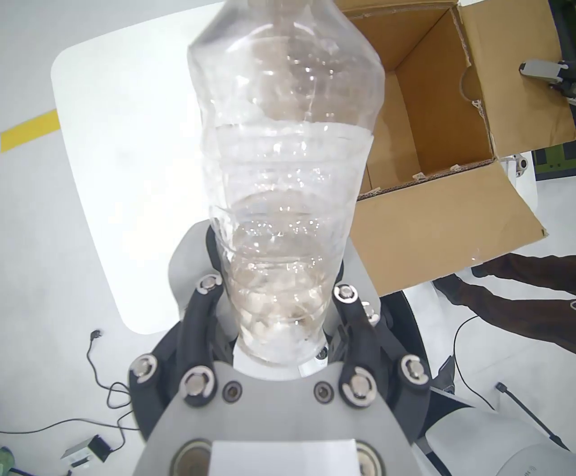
The depth at point 403,369 is 7 cm.
The depth at point 144,120 is 39 cm.
The depth at point 107,363 is 103 cm.
The depth at point 85,26 is 89 cm.
The depth at point 370,344 is 7 cm.
The depth at point 442,316 is 83 cm.
